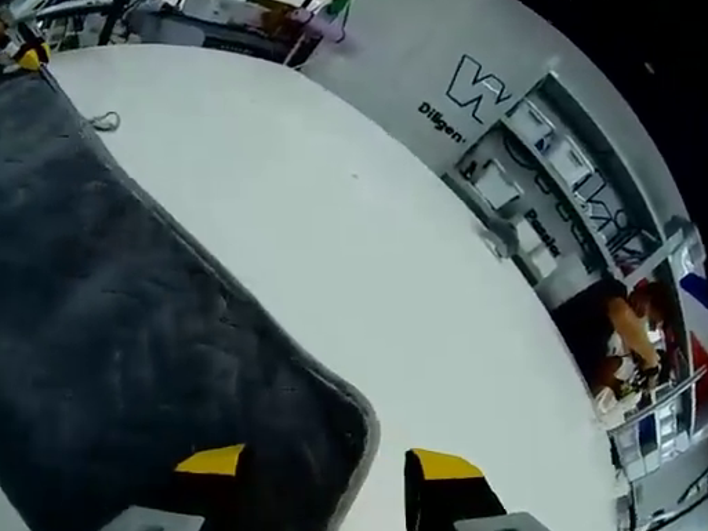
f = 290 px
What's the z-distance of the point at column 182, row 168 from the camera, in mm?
about 215 millimetres
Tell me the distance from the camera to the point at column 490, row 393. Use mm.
about 277 millimetres
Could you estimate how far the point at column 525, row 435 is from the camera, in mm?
about 277 millimetres
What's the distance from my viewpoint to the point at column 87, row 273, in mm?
about 107 millimetres
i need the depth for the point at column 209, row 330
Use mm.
about 137 millimetres
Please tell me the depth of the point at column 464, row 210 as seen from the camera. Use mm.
about 818 millimetres
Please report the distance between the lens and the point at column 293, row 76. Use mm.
about 826 millimetres
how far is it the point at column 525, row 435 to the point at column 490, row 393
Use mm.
about 95 millimetres
